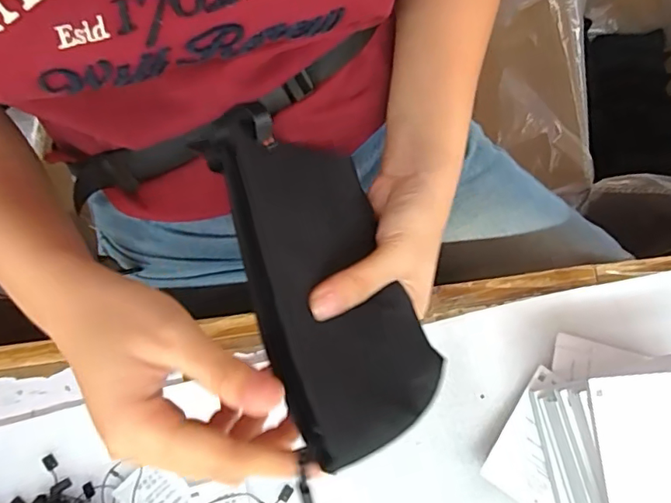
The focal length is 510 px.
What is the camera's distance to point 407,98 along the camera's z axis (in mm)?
348

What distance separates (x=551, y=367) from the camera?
37.4 cm

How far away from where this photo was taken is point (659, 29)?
3.749 feet

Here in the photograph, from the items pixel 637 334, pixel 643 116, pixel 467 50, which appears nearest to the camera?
pixel 467 50

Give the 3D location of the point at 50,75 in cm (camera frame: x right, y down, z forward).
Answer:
(-13.4, -8.3, 25.6)

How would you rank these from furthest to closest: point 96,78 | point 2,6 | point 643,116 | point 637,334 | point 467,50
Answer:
point 643,116 > point 637,334 > point 467,50 > point 96,78 > point 2,6

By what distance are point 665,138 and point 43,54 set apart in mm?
1254

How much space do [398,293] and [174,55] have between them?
0.560ft

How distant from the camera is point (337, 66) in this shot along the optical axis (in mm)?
335

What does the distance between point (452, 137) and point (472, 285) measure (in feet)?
0.430

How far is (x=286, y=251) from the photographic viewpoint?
261mm

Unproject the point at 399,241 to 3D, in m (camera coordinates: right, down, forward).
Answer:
(0.035, -0.006, 0.276)

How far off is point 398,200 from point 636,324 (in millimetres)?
227

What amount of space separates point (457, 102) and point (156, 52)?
18.1cm

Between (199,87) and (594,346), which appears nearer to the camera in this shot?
(199,87)

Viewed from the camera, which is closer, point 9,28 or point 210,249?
point 9,28

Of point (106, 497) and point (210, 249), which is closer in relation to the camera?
point (106, 497)

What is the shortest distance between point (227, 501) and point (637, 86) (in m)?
1.269

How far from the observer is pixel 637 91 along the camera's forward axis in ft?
3.835

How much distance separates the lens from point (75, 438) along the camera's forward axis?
0.386 m

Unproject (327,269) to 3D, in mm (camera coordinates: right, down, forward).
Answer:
(-4, 10, 271)

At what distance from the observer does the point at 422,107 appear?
1.101 ft

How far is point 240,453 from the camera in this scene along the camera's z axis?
22.0cm
